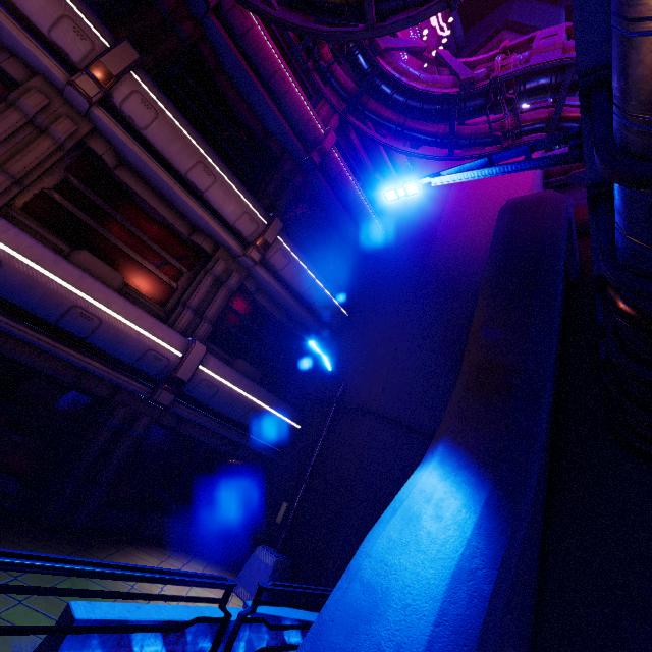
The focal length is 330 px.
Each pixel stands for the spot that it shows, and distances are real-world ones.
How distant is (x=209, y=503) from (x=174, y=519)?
125cm

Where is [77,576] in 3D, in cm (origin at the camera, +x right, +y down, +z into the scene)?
(-192, 194, 253)

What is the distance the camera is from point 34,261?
6105 millimetres

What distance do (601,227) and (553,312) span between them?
2.61 metres

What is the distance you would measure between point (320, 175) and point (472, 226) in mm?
6429

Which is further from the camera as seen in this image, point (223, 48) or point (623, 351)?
point (223, 48)

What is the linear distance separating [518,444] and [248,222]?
28.0 ft

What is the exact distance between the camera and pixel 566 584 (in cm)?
680

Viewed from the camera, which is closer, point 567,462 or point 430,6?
point 430,6

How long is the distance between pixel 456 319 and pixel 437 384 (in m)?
2.55

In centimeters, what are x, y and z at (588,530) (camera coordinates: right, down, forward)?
(569, 443, 707)

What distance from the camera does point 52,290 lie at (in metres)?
6.27

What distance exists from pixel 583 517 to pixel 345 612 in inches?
269

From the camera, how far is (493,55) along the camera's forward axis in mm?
10719

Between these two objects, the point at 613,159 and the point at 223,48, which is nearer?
the point at 613,159

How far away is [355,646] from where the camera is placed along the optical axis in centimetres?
312

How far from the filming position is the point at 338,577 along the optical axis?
26.5 ft

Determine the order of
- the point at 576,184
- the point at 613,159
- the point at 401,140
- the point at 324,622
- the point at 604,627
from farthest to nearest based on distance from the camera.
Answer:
1. the point at 576,184
2. the point at 401,140
3. the point at 604,627
4. the point at 324,622
5. the point at 613,159

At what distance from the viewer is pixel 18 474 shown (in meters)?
6.89

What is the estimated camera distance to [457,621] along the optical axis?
3168 mm

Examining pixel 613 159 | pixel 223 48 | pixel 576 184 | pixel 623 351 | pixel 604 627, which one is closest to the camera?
pixel 613 159

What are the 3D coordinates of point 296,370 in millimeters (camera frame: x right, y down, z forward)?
(-1101, 1681, 12367)

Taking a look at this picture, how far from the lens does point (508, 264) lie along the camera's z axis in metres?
7.43
